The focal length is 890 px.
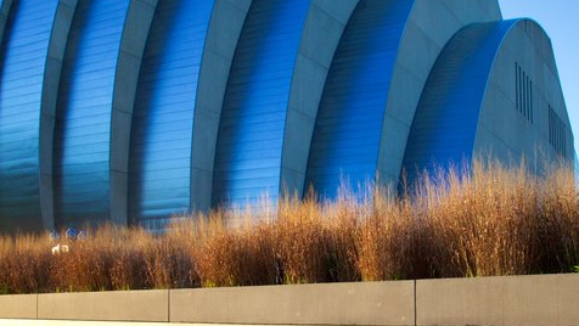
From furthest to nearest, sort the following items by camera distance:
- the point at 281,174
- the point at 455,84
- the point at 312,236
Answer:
the point at 455,84 → the point at 281,174 → the point at 312,236

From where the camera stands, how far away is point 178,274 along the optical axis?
427 inches

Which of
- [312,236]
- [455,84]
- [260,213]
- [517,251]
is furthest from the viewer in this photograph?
[455,84]

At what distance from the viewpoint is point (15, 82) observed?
31.4 meters

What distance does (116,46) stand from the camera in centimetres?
2987

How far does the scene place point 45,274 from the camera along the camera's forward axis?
47.1 feet

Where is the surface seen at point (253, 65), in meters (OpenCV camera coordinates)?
(-1.16, -3.23, 29.67)

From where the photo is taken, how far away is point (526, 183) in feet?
24.0

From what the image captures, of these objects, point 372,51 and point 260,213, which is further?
point 372,51

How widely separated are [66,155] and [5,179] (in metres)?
2.46

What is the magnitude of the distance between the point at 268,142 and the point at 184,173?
2.78m

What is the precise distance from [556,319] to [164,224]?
23.0m

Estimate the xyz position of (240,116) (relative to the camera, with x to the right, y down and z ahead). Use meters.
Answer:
(-1.57, -1.51, 28.98)

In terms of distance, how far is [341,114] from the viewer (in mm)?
29813

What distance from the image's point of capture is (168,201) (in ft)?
92.7

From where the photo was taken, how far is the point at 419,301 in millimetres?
6566

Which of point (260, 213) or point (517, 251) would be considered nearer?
point (517, 251)

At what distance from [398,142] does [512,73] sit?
746 centimetres

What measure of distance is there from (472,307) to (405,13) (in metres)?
26.5

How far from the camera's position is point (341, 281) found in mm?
8174

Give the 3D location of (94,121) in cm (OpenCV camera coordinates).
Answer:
(-631, -136, 2954)

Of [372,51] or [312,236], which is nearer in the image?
[312,236]

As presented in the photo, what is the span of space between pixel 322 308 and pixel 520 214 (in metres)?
1.80
